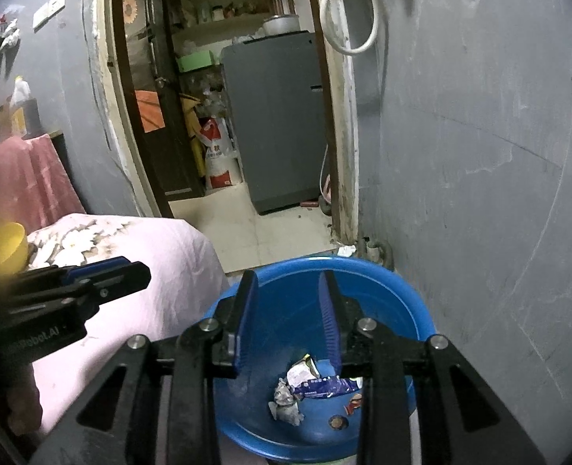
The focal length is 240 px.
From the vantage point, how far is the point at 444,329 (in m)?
0.556

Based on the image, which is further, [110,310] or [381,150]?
[381,150]

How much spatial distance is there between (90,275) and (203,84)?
175.5cm

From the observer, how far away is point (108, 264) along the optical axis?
13.9 centimetres

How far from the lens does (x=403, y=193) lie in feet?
2.230

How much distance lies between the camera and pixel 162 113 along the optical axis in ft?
3.994

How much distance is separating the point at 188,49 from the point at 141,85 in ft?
1.955

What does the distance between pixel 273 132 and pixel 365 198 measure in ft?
1.658

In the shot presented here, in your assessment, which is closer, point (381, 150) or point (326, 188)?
point (381, 150)

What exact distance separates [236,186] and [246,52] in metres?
0.939

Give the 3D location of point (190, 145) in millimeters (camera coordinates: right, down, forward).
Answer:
(-627, -561, 1431)

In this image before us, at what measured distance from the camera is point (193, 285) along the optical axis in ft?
1.027

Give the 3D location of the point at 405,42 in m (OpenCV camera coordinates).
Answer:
(0.305, -0.472, 0.412)

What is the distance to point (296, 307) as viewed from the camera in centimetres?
37.8

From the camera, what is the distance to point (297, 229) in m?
1.119

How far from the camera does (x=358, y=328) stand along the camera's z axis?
77 mm

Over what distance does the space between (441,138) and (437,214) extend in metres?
0.197

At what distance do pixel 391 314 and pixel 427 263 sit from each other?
43.7 centimetres

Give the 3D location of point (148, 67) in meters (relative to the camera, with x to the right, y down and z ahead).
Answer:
(-0.846, -0.990, 1.044)

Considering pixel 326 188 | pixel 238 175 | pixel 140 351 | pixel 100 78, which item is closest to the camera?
pixel 140 351

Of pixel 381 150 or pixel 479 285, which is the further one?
pixel 381 150

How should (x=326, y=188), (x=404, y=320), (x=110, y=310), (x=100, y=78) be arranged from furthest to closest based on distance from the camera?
1. (x=326, y=188)
2. (x=100, y=78)
3. (x=404, y=320)
4. (x=110, y=310)

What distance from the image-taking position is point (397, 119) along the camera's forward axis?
1.949ft
